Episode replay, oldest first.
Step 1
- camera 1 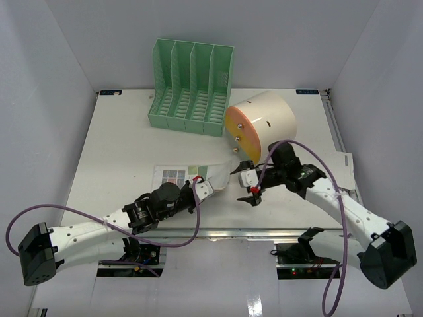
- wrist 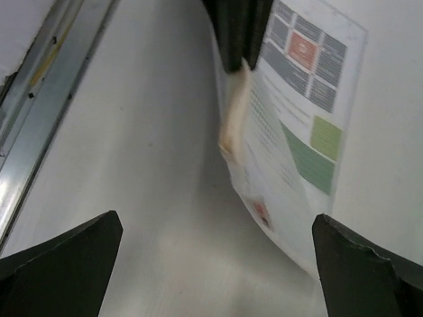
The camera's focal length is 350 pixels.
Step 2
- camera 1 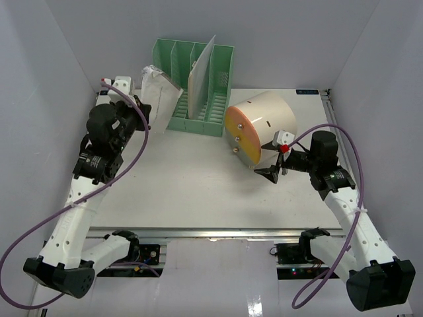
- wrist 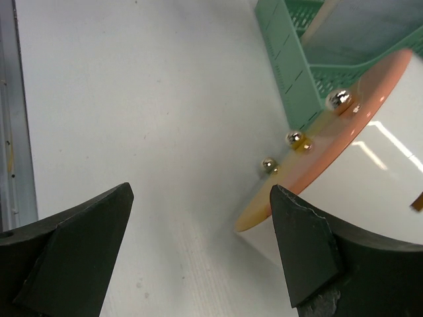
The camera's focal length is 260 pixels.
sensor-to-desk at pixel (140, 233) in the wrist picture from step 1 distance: 0.284 m.
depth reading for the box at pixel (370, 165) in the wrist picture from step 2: 0.160 m.
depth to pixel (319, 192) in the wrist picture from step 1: 0.354 m.
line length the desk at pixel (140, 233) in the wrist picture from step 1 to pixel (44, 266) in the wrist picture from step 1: 0.195 m.
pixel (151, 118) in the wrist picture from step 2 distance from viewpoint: 0.414 m.
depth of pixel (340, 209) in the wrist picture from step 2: 0.169 m.
